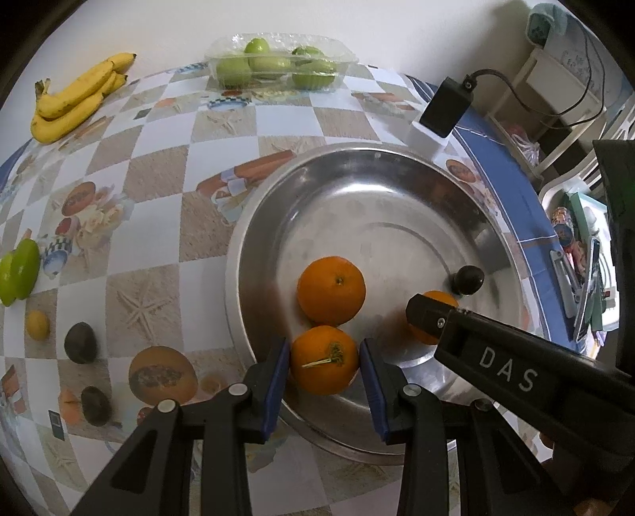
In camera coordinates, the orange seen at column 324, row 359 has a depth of 11.1 centimetres.
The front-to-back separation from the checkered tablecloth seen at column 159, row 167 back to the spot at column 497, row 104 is 20.3 centimetres.
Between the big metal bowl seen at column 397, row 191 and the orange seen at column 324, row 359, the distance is 16.4 centimetres.
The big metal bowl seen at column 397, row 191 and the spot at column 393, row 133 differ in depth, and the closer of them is the big metal bowl seen at column 397, row 191.
